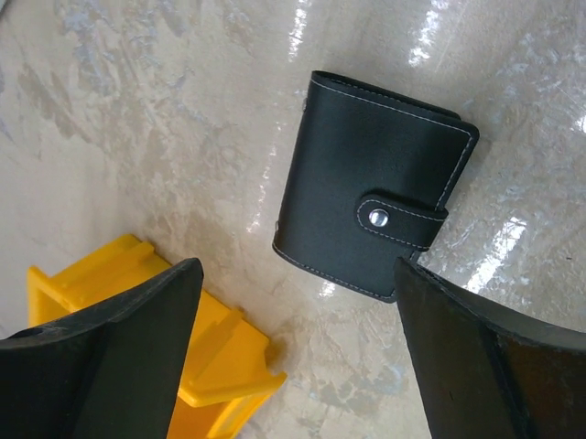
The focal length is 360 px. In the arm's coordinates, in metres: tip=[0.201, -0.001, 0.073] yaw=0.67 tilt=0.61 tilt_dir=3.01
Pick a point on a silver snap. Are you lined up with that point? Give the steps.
Silver snap: at (379, 217)
Spot straight below the gripper: (336, 224)
Gap right in the picture ≈ 0.022 m
Gap up in the picture ≈ 0.010 m
Picture right, in the arm's axes = (cos(yaw), sin(yaw)) = (cos(0.67), sin(0.67)) = (0.784, 0.621)
Picture up, in the arm's axes = (-sin(yaw), cos(yaw)) = (-0.621, 0.784)
Move = gap right × picture right + gap up × picture up = 0.022 × (0.784, 0.621) + 0.010 × (-0.621, 0.784) = (0.011, 0.022) m
Goal = tip + move = (0.201, -0.001) + (0.011, 0.022) = (0.212, 0.021) m
Distance to move = √(0.011² + 0.022²) = 0.025 m
Lined up (within 0.02 m)? 0.025 ≥ 0.02, so no
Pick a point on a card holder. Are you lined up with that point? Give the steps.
Card holder: at (381, 155)
Spot straight below the gripper: (336, 224)
Gap right in the picture ≈ 0.019 m
Gap up in the picture ≈ 0.039 m
Picture right, in the arm's axes = (cos(yaw), sin(yaw)) = (cos(0.67), sin(0.67)) = (0.784, 0.621)
Picture up, in the arm's axes = (-sin(yaw), cos(yaw)) = (-0.621, 0.784)
Move = gap right × picture right + gap up × picture up = 0.019 × (0.784, 0.621) + 0.039 × (-0.621, 0.784) = (-0.009, 0.042) m
Goal = tip + move = (0.201, -0.001) + (-0.009, 0.042) = (0.192, 0.041) m
Distance to move = √((-0.009)² + 0.042²) = 0.043 m
Lined up (within 0.02 m)? 0.043 ≥ 0.02, so no
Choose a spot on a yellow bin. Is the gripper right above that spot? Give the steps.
Yellow bin: at (226, 380)
Spot straight below the gripper: (336, 224)
Gap right in the picture ≈ -0.058 m
Gap up in the picture ≈ -0.109 m
Picture right, in the arm's axes = (cos(yaw), sin(yaw)) = (cos(0.67), sin(0.67)) = (0.784, 0.621)
Picture up, in the arm's axes = (-sin(yaw), cos(yaw)) = (-0.621, 0.784)
Move = gap right × picture right + gap up × picture up = -0.058 × (0.784, 0.621) + (-0.109) × (-0.621, 0.784) = (0.022, -0.121) m
Goal = tip + move = (0.201, -0.001) + (0.022, -0.121) = (0.223, -0.122) m
Distance to move = √(0.022² + (-0.121)²) = 0.123 m
Lined up (within 0.02 m)? 0.123 ≥ 0.02, so no
